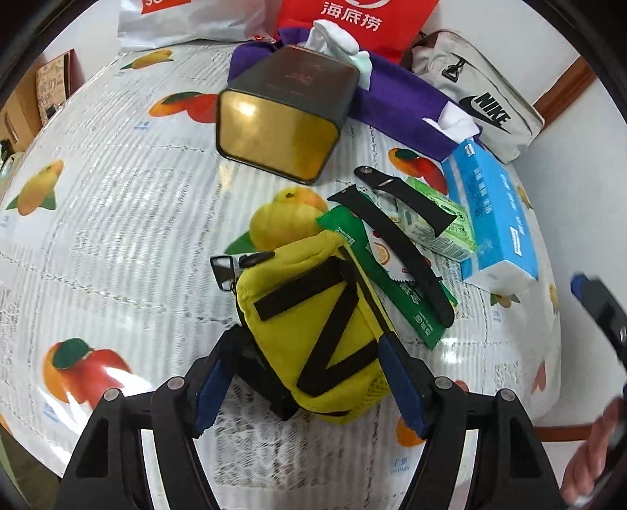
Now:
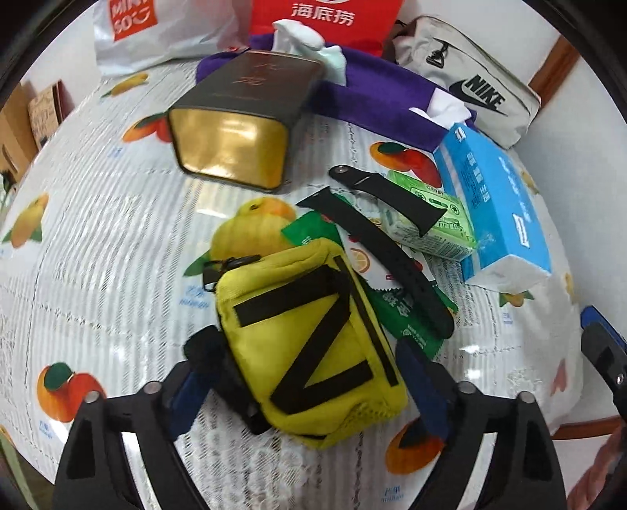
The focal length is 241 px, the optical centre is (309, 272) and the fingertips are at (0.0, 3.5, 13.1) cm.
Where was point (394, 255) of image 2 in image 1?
[409, 251]
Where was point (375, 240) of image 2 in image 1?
[394, 236]
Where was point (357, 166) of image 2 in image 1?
[378, 168]
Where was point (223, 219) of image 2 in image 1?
[260, 203]
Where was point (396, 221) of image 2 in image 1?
[415, 221]
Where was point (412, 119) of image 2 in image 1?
[426, 130]
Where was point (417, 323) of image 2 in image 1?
[426, 311]
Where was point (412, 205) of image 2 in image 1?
[428, 209]
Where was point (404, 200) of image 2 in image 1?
[421, 204]
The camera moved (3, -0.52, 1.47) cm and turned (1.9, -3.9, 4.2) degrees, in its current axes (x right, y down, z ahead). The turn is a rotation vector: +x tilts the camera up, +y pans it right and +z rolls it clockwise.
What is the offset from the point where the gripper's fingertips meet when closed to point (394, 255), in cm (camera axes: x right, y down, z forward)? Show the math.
Same point in image 1: (409, 251)
Lens distortion: too large to triangulate
Depth: about 14.3 cm
Right of the camera: about 5.3 cm
Down from the camera: about -1.1 cm
From the fingertips = (right, down, depth) - fingertips = (5.3, -1.1, 14.3) - (0.0, 3.5, 13.1) = (5.3, -4.6, 1.2) cm
If I closed now, would that point be between the fingertips? no
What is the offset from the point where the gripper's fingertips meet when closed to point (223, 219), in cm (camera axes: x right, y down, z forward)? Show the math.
Same point in image 1: (260, 203)
Lens distortion: small
Without the rotation = (260, 203) rotated by (-1.9, 3.9, -4.2) degrees = (273, 215)
Disparity in x = 273 - 223 = 50 px
Pixels from centre = 273 - 309 = -36 px
Depth = (focal length * move right - pixels from centre * move ahead) / disparity = (241 * 3 - (-36) * 1.47) / 50 = (723 - (-52.92)) / 50 = 775.92 / 50 = 15.5 cm
Right of the camera: about -5.9 cm
Down from the camera: about -3.7 cm
From the fingertips = (right, down, depth) - fingertips = (-5.9, -3.7, 15.5) - (0.0, 3.5, 13.1) = (-5.9, -7.2, 2.4) cm
If I closed now, would that point be between the fingertips? no
